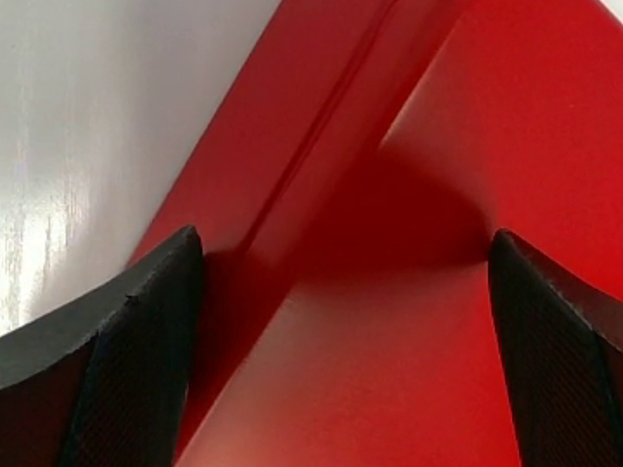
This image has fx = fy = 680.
Operator: Identify the one closer to the camera: the spot at (514, 51) or the spot at (47, 203).
Robot: spot at (514, 51)
Operator: At what distance from the camera does the spot at (385, 419) appear? Measure in cm. Roughly is fine. Just the number.
Robot: 15
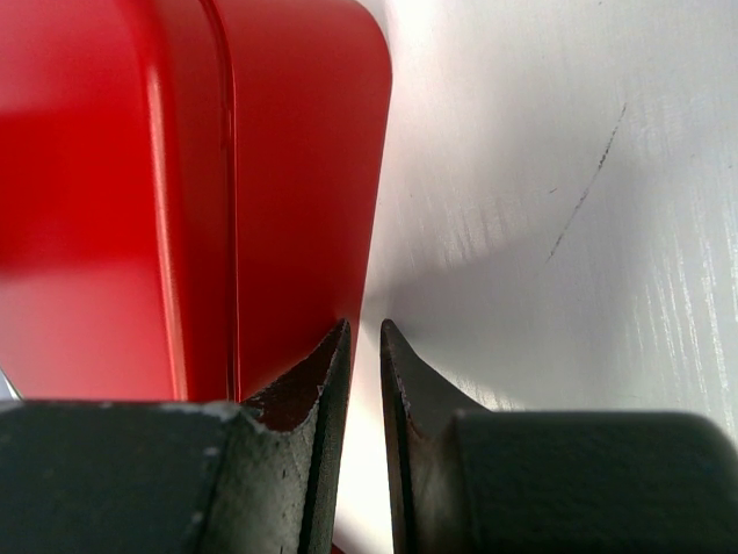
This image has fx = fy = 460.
Operator: Identify the one closer to the camera: the spot at (360, 387) or the spot at (204, 223).
Robot: spot at (204, 223)
Operator: At what distance from the camera does the spot at (602, 135) appear? Measure in cm. Roughly is fine. Just the number.
Robot: 10
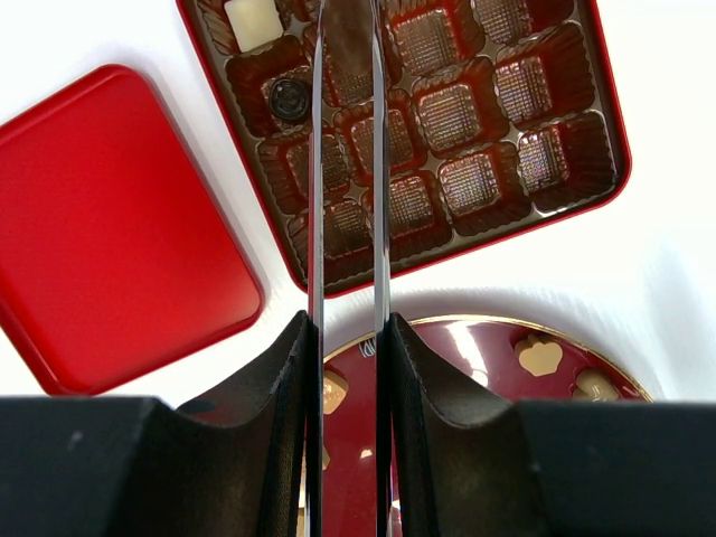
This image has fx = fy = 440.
Operator: At what distance from the camera does the spot at (177, 385) appear? Measure in cm. Roughly is fine. Just the number.
Robot: 33
